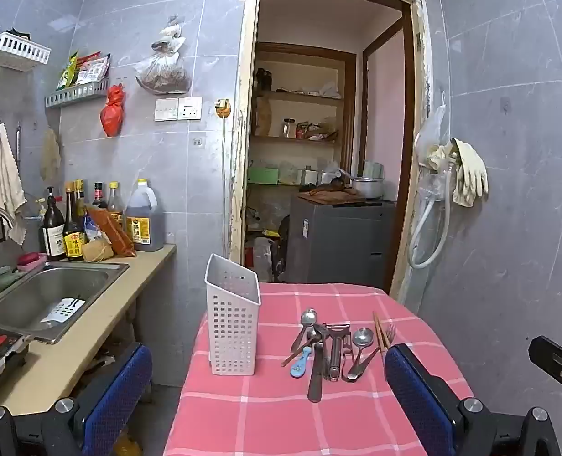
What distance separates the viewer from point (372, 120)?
1896 mm

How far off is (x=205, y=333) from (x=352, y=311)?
32.9 cm

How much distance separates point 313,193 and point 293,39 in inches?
56.54

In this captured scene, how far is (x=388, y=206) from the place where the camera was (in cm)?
149.7

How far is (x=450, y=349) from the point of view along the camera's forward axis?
882 mm

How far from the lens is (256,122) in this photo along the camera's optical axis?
2.154m

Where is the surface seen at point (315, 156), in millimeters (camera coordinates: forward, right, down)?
(2364, 299, -618)

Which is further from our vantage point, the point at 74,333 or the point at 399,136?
the point at 399,136

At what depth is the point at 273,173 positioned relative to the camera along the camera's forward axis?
2.138 meters

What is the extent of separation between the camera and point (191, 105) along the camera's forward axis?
89.6 cm

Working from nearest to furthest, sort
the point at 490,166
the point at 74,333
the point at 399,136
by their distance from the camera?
the point at 74,333 → the point at 490,166 → the point at 399,136

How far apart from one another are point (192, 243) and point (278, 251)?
1101mm

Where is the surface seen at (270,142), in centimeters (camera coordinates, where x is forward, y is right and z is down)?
(229.8, -8.1, -72.2)

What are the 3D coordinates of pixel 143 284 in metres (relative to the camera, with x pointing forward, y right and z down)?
(0.682, -0.368, 0.142)

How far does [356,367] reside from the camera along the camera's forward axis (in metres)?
0.428

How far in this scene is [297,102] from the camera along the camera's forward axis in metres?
2.252

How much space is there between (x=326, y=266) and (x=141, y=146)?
3.500 feet

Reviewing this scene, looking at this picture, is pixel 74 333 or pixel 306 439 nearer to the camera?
pixel 306 439

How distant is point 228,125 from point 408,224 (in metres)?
0.808

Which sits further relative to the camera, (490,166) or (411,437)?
(490,166)

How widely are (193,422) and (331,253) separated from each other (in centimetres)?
124.2

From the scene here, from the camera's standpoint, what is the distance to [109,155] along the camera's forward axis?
0.903 meters

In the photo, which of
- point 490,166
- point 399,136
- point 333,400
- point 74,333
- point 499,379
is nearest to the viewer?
point 333,400
